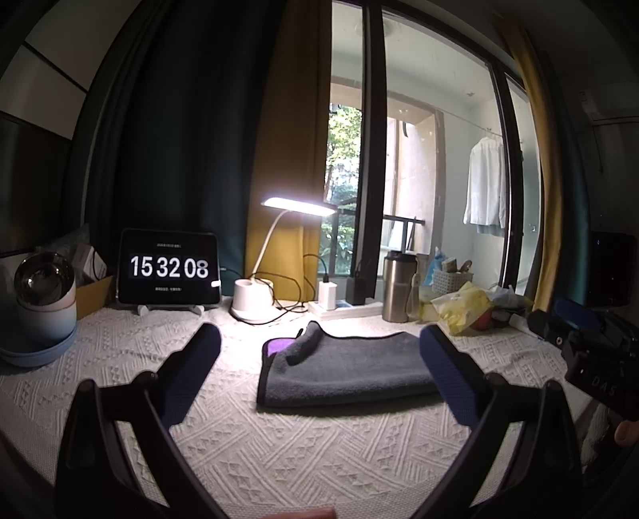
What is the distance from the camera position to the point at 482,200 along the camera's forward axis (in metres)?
1.638

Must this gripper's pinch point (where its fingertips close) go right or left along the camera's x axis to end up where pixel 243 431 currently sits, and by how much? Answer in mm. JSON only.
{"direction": "left", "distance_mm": 74}

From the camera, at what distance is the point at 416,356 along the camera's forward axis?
14.17 inches

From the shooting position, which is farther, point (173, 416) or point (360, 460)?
point (360, 460)

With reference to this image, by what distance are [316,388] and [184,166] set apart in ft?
1.833

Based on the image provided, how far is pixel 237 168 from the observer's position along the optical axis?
53.6 cm

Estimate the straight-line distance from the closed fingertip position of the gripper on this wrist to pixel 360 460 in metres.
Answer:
0.161

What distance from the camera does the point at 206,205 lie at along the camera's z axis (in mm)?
546

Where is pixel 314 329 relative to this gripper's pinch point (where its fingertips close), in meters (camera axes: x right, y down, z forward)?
(-0.005, 0.080, 0.255)

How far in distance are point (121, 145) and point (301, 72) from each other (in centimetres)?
51.2

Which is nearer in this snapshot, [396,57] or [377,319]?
[377,319]

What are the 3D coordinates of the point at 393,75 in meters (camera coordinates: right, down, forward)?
(0.811, -1.946, 1.975)

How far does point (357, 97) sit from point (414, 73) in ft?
2.515

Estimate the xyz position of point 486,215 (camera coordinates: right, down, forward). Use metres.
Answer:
(1.346, -0.342, 1.596)

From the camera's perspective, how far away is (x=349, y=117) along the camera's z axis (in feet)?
8.122

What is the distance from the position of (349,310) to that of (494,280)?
214.8 centimetres

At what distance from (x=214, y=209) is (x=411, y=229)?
2.377 metres

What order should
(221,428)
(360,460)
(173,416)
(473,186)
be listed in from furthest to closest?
(473,186) > (221,428) > (360,460) > (173,416)

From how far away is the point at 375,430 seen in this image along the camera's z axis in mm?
209

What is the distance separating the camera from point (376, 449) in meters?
0.181

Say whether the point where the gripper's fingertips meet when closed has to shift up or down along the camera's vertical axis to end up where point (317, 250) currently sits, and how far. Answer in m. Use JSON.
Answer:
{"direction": "up", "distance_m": 0.055}

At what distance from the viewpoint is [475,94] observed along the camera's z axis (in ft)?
6.312

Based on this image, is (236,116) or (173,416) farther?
(236,116)

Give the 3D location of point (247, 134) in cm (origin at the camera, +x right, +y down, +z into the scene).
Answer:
(-16.7, -29.7, 51.8)

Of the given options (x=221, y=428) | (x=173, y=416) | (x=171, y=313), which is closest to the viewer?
(x=173, y=416)

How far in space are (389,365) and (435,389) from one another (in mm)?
85

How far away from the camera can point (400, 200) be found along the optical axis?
2.852 meters
